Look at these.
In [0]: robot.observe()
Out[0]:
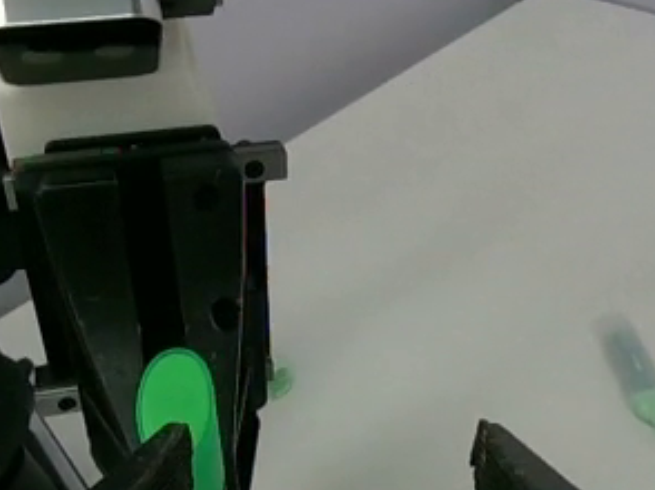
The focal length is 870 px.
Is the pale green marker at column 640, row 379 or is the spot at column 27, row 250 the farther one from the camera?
the pale green marker at column 640, row 379
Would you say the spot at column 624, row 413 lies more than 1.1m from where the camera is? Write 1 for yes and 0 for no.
0
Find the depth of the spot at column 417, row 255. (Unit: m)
roughly 0.694m
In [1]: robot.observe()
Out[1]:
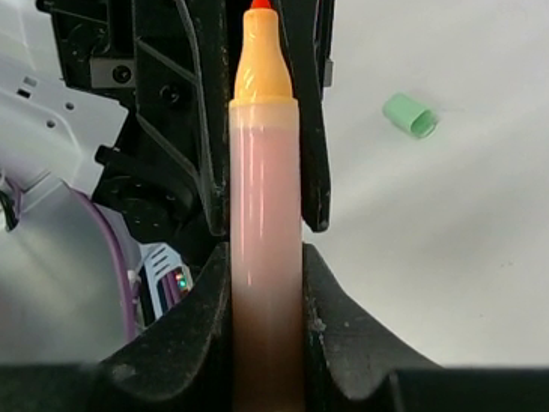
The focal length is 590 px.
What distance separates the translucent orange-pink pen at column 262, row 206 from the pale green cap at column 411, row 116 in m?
roughly 0.383m
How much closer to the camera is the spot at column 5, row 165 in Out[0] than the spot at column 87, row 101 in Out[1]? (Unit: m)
0.064m
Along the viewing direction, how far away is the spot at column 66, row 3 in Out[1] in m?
roughly 0.277m
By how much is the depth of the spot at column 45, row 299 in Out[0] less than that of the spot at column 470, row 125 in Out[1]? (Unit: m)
0.191m
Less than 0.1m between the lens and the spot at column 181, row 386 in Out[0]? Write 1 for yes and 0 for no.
0
